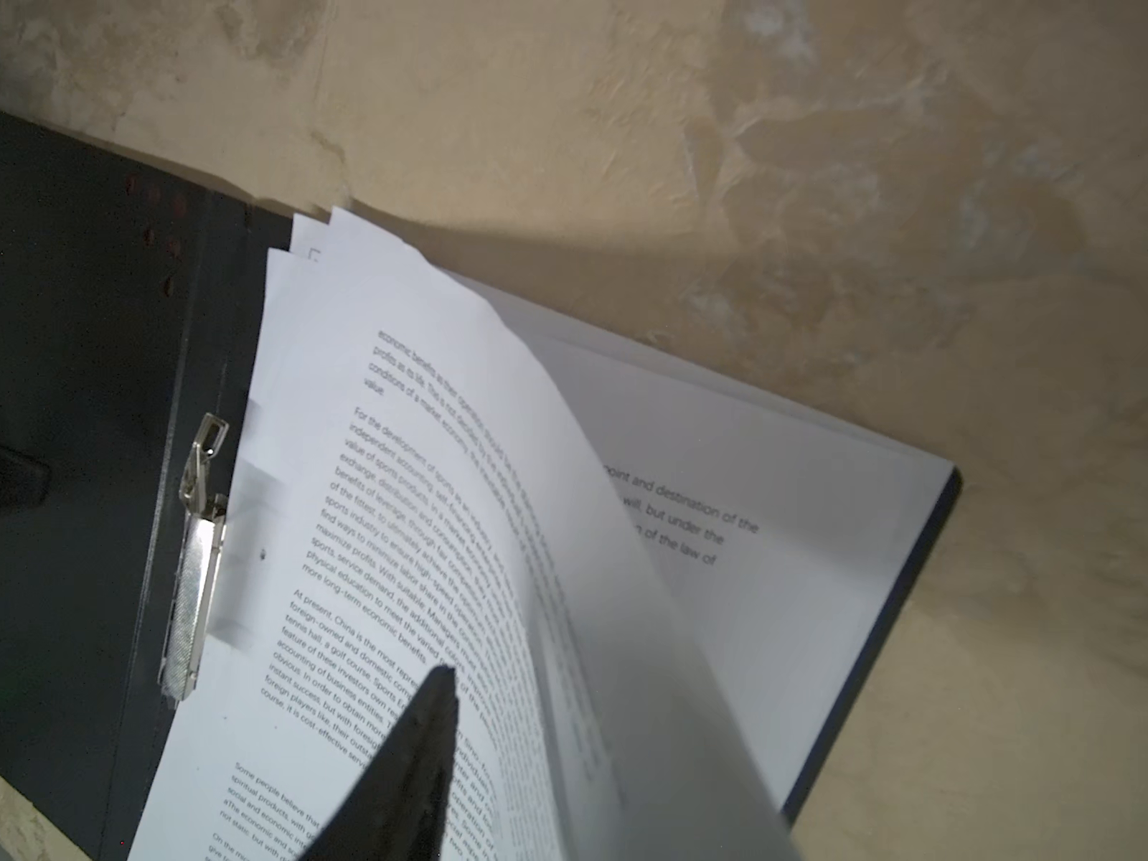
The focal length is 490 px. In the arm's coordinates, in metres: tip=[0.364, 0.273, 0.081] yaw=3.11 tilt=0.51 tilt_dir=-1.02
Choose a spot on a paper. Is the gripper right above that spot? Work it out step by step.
Paper: pixel (429, 533)
Where the gripper would land: (602, 584)
Gap right in the image ≈ -0.061 m
Gap up in the image ≈ 0.012 m
Image right, in the arm's axes = (cos(yaw), sin(yaw)) = (cos(3.11), sin(3.11)) = (-1.000, 0.032)
Image up, in the arm's axes = (-sin(yaw), cos(yaw)) = (-0.032, -1.000)
Move = gap right · image right + gap up · image up = -0.061 · (-1.000, 0.032) + 0.012 · (-0.032, -1.000) = (0.061, -0.014) m
Target = tip + move = (0.364, 0.273) + (0.061, -0.014) = (0.425, 0.259) m
Length of the move = √(0.061² + (-0.014)²) = 0.063 m
Lined up (within 0.02 m)? 0.063 ≥ 0.02, so no
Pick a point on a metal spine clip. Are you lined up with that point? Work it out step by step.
Metal spine clip: pixel (204, 521)
Where the gripper would land: (602, 584)
Gap right in the image ≈ -0.147 m
Gap up in the image ≈ 0.014 m
Image right, in the arm's axes = (cos(yaw), sin(yaw)) = (cos(3.11), sin(3.11)) = (-1.000, 0.032)
Image up, in the arm's axes = (-sin(yaw), cos(yaw)) = (-0.032, -1.000)
Move = gap right · image right + gap up · image up = -0.147 · (-1.000, 0.032) + 0.014 · (-0.032, -1.000) = (0.147, -0.019) m
Target = tip + move = (0.364, 0.273) + (0.147, -0.019) = (0.511, 0.254) m
Length of the move = √(0.147² + (-0.019)²) = 0.148 m
Lined up (within 0.02 m)? 0.148 ≥ 0.02, so no
